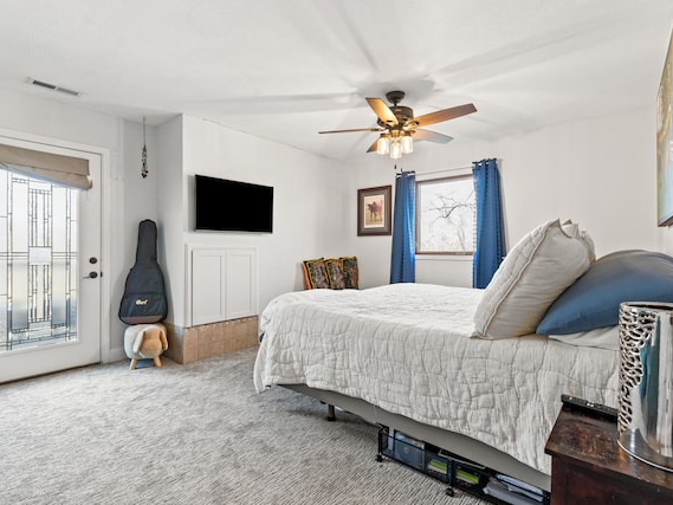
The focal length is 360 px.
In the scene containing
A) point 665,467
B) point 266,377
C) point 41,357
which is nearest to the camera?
point 665,467

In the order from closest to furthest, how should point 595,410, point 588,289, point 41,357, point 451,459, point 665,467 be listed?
point 665,467 → point 595,410 → point 588,289 → point 451,459 → point 41,357

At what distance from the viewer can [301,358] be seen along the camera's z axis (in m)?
2.33

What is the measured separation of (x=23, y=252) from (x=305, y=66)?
2.98 metres

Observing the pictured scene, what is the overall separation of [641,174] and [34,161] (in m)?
5.70

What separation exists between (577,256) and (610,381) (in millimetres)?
551

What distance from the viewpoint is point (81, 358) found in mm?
3572

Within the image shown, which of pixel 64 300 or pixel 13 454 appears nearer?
pixel 13 454

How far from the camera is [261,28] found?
228 centimetres

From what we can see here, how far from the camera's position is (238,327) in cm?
423

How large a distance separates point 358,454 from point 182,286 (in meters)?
2.55

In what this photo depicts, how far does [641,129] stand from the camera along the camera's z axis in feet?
11.7

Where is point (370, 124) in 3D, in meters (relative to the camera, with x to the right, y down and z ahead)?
(0.38, -1.41, 4.03)

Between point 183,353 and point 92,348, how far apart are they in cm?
93

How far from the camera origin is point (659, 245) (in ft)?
11.2

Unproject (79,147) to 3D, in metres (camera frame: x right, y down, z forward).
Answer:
(-2.56, -1.05, 3.57)

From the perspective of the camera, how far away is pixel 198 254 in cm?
387

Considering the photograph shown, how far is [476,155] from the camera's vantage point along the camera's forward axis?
182 inches

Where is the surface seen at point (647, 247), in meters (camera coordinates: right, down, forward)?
(3.01, -0.05, 3.60)

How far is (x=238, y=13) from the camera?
2.12m

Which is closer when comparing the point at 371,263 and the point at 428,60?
the point at 428,60

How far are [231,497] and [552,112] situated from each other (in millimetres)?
4205

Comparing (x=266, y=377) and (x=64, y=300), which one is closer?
(x=266, y=377)
